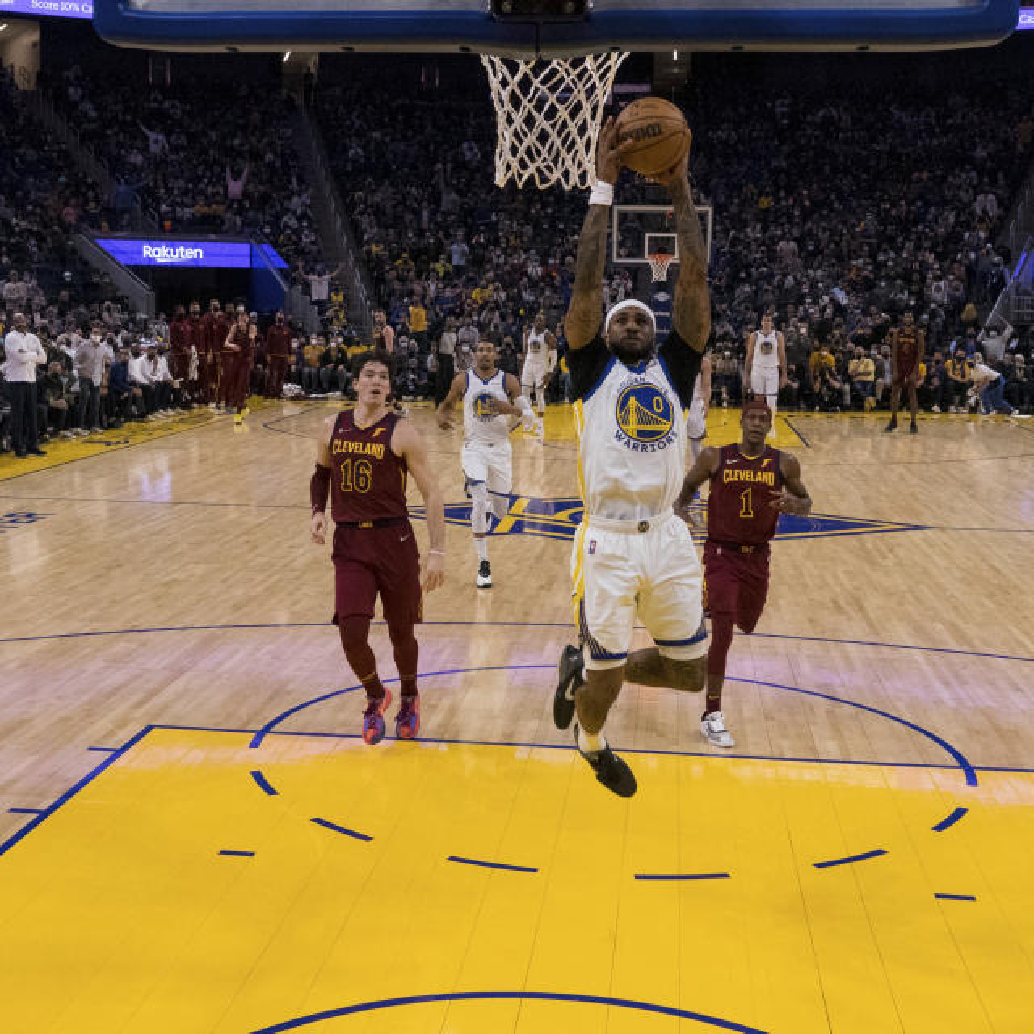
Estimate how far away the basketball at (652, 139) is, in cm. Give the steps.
Endpoints: (652, 96), (652, 180)
True size ≈ 28.2 cm
Size in pixels = 180 − 96 = 84 px
Focal length ≈ 1360 px
Distance = focal length × true size ÷ size in pixels = 1360 × 28.2 ÷ 84 = 456.6 cm
